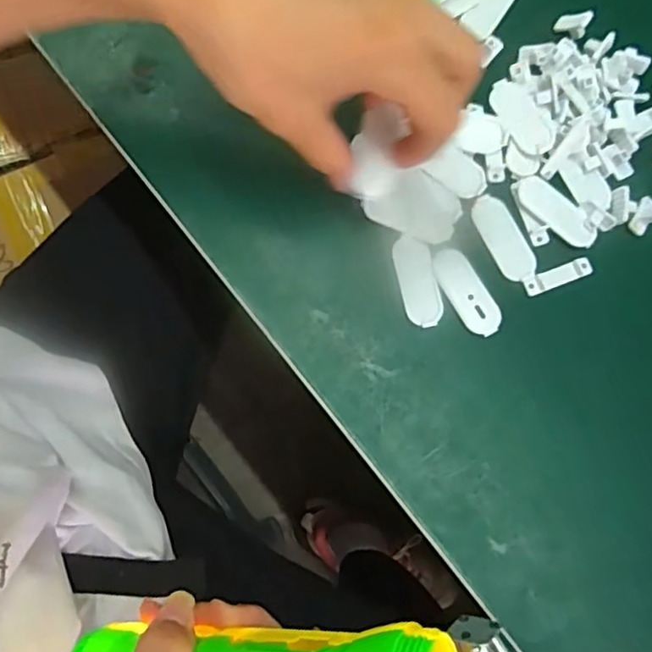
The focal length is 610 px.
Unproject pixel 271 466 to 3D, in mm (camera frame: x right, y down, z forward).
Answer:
(-93, 240, 1038)

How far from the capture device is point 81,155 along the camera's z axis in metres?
0.863

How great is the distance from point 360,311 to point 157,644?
17.7cm

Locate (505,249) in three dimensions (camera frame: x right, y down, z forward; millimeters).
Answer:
(95, -41, 328)

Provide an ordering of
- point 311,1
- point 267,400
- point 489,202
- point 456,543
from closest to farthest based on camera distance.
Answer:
point 311,1 < point 456,543 < point 489,202 < point 267,400

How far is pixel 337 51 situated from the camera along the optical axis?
0.227 metres

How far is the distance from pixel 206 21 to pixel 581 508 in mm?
277

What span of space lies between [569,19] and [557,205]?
109 mm

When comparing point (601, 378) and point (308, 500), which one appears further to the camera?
point (308, 500)

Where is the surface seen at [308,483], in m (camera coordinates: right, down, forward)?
(-0.029, 0.265, 1.025)

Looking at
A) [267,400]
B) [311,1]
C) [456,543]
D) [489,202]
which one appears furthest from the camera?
[267,400]

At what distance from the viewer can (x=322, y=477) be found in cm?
102.0

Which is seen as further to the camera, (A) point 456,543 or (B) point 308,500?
(B) point 308,500

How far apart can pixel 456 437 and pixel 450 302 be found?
0.069 meters

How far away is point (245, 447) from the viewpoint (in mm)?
1038

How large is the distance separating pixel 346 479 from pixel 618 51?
794 millimetres

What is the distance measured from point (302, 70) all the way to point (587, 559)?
26.3 cm

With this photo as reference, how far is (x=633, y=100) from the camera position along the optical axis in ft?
1.122

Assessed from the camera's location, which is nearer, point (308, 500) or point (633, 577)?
point (633, 577)

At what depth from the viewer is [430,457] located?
308mm

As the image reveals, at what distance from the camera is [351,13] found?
221 mm

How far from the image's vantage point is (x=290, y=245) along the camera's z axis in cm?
32.7

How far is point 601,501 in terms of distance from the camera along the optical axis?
30.8 centimetres
